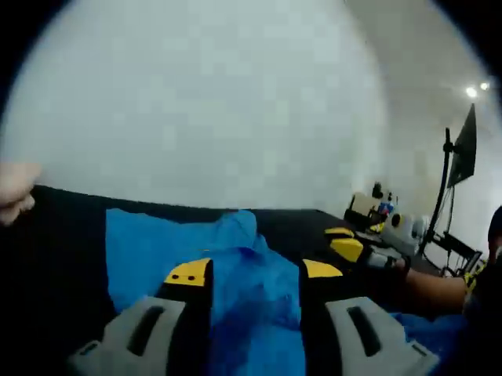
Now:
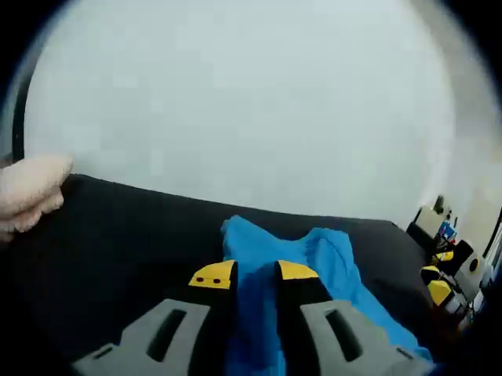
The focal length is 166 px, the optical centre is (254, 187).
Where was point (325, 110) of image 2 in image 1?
[231, 122]
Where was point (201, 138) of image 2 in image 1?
[136, 153]
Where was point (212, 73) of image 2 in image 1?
[144, 101]
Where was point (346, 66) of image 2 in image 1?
[252, 83]
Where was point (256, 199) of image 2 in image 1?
[182, 200]
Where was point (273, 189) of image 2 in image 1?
[194, 190]
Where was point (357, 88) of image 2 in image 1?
[262, 99]
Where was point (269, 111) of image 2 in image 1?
[185, 128]
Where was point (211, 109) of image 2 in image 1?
[142, 129]
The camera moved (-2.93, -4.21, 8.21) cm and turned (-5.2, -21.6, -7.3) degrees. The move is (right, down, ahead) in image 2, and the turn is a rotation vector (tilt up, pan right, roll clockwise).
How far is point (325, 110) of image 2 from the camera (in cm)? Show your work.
Match in image 1: (231, 122)
Lens distortion: too large to triangulate
Depth: about 27.9 cm
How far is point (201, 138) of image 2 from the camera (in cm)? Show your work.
Match in image 1: (136, 153)
Lens distortion: too large to triangulate
Depth: about 25.2 cm
